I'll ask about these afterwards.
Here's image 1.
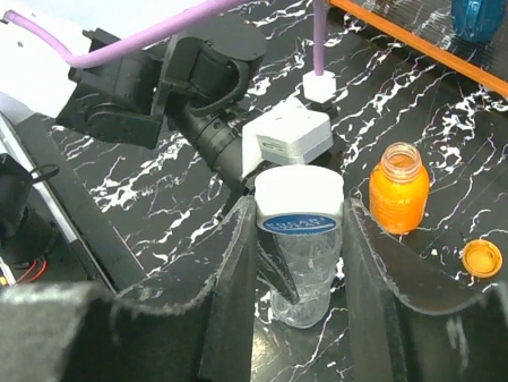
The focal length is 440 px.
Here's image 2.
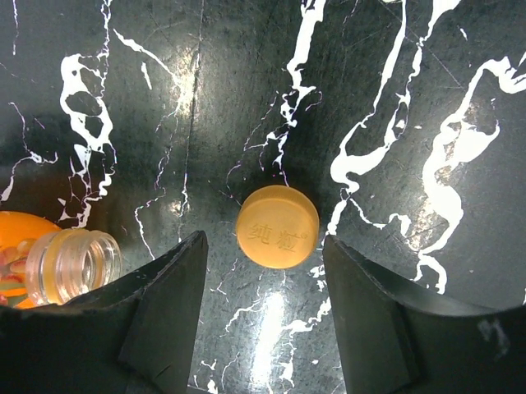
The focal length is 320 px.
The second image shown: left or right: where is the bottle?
left
